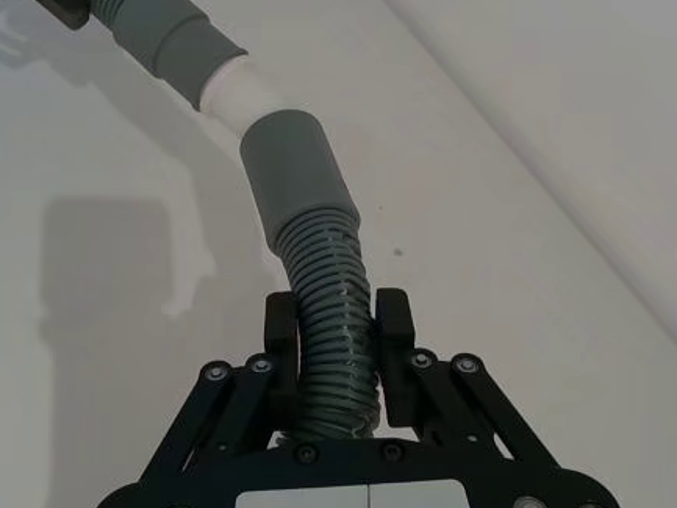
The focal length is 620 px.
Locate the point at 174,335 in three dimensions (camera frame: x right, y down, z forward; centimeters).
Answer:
(-6.8, 3.4, 25.4)

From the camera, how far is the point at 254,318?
0.900 feet

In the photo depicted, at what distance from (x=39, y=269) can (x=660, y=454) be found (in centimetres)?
33.8

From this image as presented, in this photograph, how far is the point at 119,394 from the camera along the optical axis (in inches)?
9.22

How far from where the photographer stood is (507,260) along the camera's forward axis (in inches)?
14.48

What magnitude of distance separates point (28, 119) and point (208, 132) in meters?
0.083

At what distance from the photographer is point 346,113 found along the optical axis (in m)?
0.359

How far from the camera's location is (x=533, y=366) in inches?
13.28

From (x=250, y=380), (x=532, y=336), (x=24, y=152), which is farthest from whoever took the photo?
(x=532, y=336)

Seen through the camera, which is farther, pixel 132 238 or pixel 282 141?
pixel 132 238

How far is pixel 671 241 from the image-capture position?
427mm

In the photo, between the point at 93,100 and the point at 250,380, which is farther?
the point at 93,100

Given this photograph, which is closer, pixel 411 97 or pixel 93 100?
pixel 93 100

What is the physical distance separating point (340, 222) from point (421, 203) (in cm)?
19.4

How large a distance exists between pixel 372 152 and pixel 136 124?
0.134 metres

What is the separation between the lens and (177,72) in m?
0.175

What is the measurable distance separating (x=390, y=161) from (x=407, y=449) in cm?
25.7

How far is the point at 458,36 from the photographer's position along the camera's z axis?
45.8cm

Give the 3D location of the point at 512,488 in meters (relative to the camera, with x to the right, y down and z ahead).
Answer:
(0.031, 0.042, 0.112)

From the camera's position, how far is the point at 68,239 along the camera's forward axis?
25.2 cm

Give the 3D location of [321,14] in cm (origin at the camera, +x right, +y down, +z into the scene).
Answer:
(-1.1, -15.3, 38.9)

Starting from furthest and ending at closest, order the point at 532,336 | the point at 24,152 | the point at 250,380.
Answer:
the point at 532,336 → the point at 24,152 → the point at 250,380

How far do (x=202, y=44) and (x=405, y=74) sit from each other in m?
0.251
